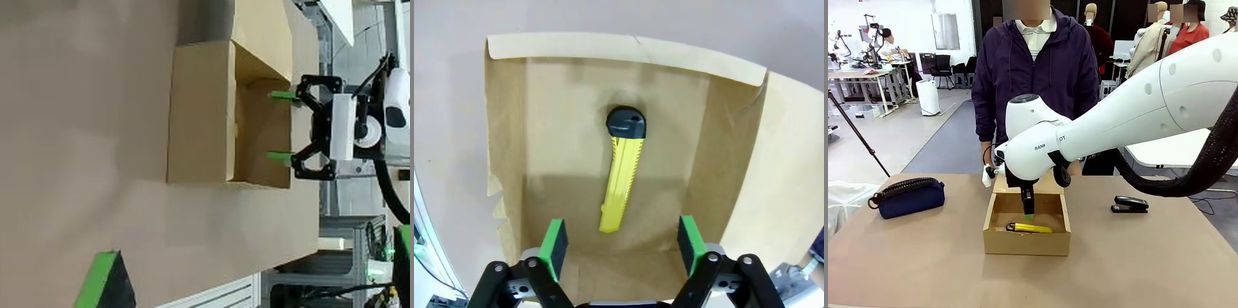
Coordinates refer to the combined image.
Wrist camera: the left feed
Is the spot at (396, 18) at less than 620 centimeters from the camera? Yes
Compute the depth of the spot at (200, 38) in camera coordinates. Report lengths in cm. 70 centimeters
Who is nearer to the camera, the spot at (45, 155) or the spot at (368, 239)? The spot at (45, 155)
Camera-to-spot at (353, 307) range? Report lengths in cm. 246 centimeters
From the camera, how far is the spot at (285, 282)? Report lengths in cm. 271 centimeters
